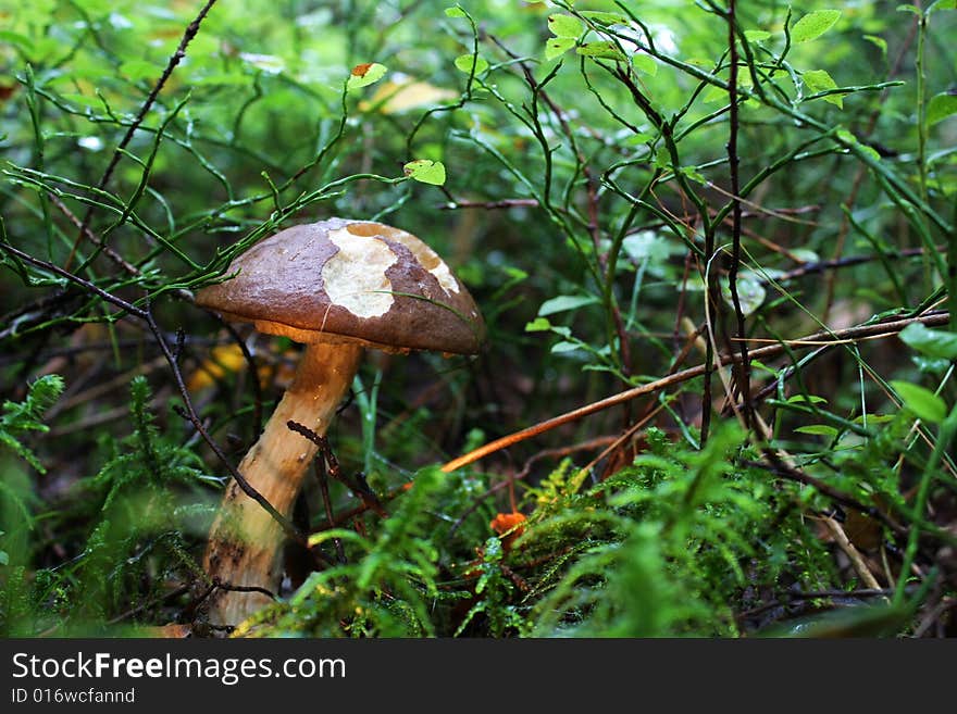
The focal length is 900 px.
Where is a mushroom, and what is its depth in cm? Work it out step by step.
Position in the image: (333, 329)
Edge pixels: (209, 616), (385, 225)
Size in the image = sqrt((385 - 209)**2 + (616 - 225)**2) = 429 px
Physical size ~ 11.1 cm
Depth = focal length * physical size / size in the image = 900 * 11.1 / 429 = 23.3 cm
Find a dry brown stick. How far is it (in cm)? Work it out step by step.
Position in the image: (685, 376)
Edge pixels: (442, 467), (942, 311)
Size in the image = sqrt((942 - 442)**2 + (467 - 311)**2) = 524 px
Physical size ~ 13.6 cm
Depth = focal length * physical size / size in the image = 900 * 13.6 / 524 = 23.4 cm
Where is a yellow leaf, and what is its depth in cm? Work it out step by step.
Position in the image: (406, 97)
Edge pixels: (359, 102), (456, 92)
Size in the image = sqrt((456 - 359)**2 + (102 - 92)**2) = 98 px
Physical size ~ 3.9 cm
Depth = focal length * physical size / size in the image = 900 * 3.9 / 98 = 35.8 cm
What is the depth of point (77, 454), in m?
0.347
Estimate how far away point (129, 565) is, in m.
0.232
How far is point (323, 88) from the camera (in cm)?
33.6
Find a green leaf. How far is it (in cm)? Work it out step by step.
Position in the image: (566, 303)
Edge pixels: (538, 310), (597, 298)
Size in the image = sqrt((597 - 538)**2 + (310 - 298)**2) = 60 px
Physical size ~ 1.8 cm
Depth = focal length * physical size / size in the image = 900 * 1.8 / 60 = 27.0 cm
